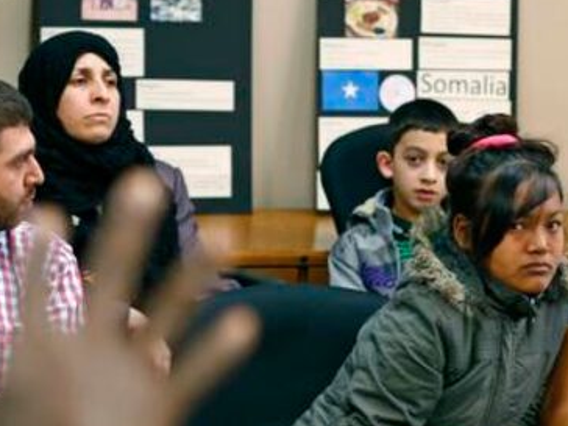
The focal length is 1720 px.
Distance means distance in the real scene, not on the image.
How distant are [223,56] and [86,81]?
1.20 metres

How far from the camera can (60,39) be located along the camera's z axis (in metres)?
4.35

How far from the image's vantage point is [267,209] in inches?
220

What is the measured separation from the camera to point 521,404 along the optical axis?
3238 mm

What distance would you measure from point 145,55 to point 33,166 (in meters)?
2.15

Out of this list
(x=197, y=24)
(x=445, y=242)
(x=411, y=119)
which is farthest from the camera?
(x=197, y=24)

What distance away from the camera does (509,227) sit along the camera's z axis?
315 centimetres

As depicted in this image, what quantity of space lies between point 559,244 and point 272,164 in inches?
97.9

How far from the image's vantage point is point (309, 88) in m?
5.61

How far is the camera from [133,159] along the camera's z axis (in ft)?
14.1

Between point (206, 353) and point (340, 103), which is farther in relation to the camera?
point (340, 103)

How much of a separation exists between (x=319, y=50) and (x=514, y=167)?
2430mm

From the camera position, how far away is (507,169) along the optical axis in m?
3.18

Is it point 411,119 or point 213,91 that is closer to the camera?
point 411,119

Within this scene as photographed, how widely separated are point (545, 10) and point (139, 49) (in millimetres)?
1420

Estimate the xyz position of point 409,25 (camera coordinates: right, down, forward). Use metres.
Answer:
(0.40, -0.60, 5.61)

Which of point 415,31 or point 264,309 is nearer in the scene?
point 264,309

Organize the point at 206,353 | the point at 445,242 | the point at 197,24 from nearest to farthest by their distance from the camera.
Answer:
the point at 206,353 → the point at 445,242 → the point at 197,24

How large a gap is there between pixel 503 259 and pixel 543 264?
73mm

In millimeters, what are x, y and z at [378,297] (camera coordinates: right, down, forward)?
(184, 164, 3350)

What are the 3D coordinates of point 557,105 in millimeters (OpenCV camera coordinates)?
(926, -363, 5895)

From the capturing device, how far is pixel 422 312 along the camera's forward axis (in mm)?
3086

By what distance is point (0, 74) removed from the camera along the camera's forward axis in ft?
17.5
